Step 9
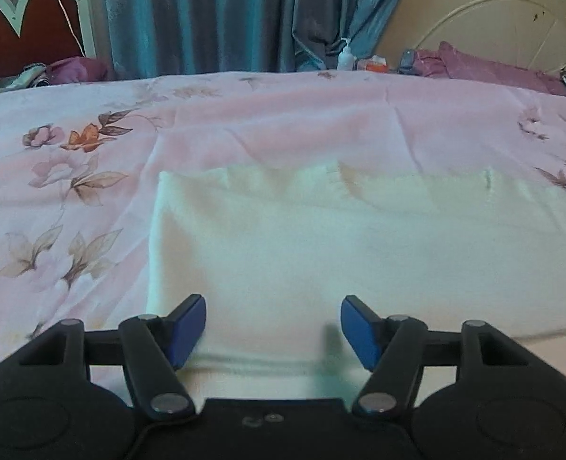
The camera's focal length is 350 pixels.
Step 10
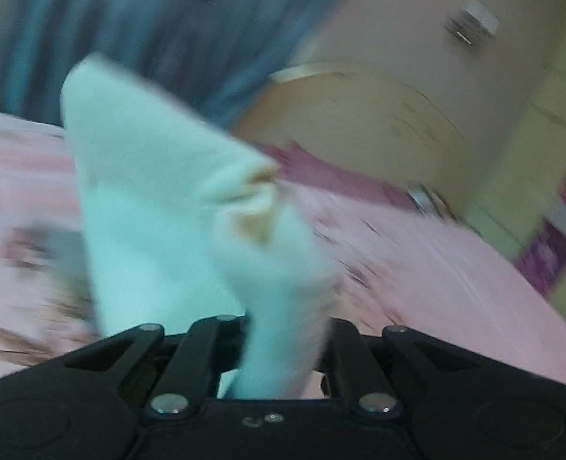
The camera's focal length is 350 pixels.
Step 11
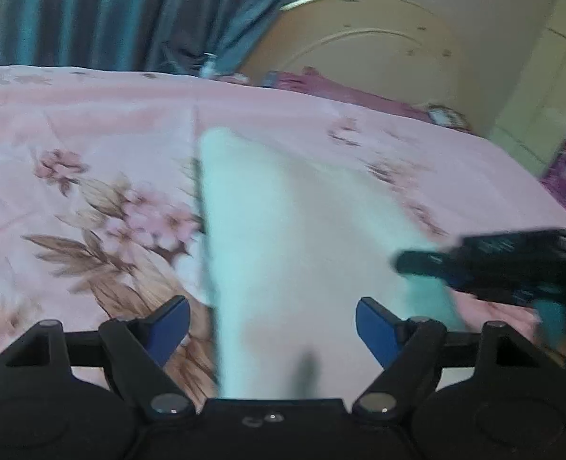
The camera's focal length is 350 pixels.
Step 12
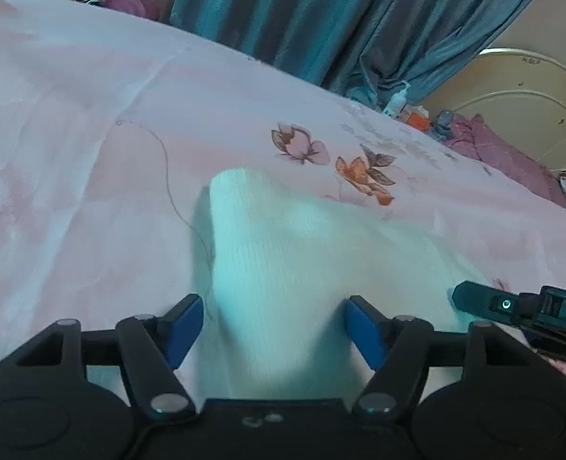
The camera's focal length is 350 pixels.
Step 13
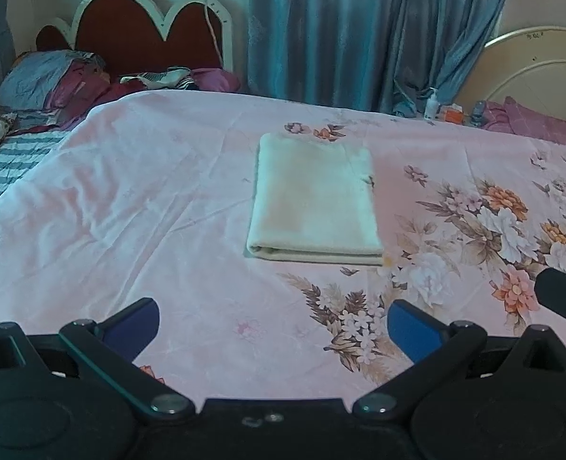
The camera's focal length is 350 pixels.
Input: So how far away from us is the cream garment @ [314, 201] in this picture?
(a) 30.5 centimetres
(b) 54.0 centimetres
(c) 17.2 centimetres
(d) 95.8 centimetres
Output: b
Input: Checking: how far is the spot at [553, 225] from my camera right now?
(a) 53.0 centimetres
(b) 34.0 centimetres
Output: a
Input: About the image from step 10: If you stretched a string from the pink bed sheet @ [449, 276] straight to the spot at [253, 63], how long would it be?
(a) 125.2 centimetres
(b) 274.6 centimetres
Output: a
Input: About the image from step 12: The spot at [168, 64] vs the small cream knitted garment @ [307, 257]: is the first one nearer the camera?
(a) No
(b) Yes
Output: a
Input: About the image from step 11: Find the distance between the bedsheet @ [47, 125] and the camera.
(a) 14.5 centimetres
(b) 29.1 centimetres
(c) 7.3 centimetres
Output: b
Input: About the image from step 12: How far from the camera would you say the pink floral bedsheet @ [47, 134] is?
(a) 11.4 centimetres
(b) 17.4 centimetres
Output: b
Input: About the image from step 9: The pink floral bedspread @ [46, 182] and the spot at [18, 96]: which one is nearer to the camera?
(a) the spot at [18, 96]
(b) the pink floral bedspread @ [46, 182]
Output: b
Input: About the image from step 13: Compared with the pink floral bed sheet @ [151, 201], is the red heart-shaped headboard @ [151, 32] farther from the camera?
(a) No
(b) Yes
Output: b
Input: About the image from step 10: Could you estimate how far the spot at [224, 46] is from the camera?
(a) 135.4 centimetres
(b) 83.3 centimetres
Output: a
